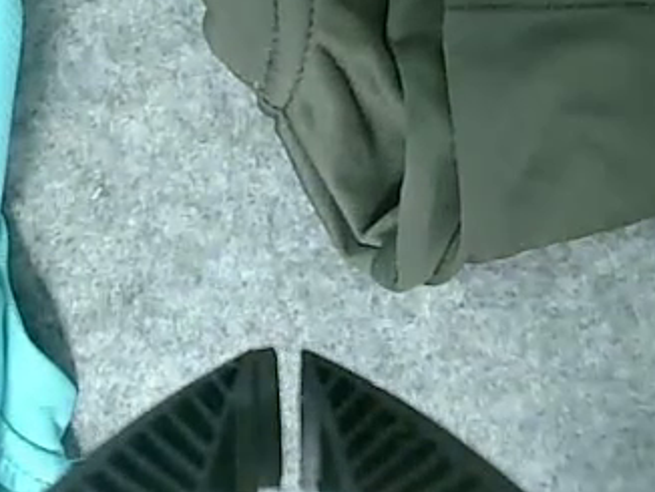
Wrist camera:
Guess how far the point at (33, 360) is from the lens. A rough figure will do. About 20 centimetres
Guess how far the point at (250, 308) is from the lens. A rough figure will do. About 21 centimetres
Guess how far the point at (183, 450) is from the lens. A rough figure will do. About 11 centimetres
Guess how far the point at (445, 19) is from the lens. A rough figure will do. About 18 centimetres
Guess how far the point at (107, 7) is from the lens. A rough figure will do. About 19 centimetres
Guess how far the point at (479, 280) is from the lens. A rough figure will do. About 21 centimetres
